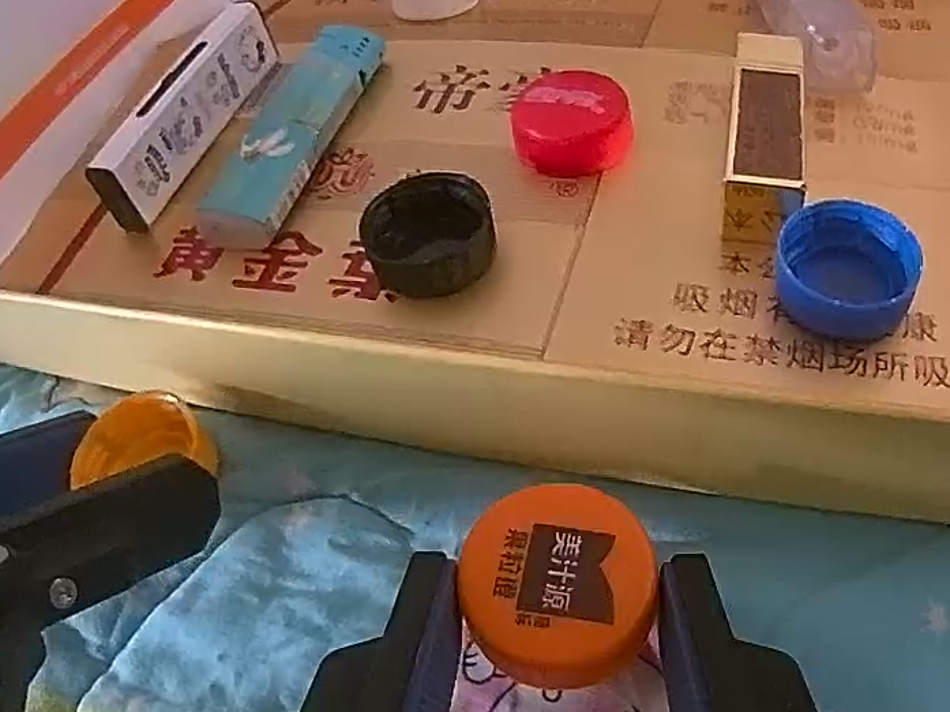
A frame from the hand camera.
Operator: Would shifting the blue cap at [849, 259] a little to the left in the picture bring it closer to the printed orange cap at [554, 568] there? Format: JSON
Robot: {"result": "yes"}
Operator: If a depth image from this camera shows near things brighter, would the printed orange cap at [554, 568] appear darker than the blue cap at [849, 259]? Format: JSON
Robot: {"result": "no"}
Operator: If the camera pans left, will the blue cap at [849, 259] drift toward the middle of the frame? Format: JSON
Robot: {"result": "no"}
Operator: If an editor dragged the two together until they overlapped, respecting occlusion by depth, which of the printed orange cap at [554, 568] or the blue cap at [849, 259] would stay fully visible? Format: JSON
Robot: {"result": "the printed orange cap"}
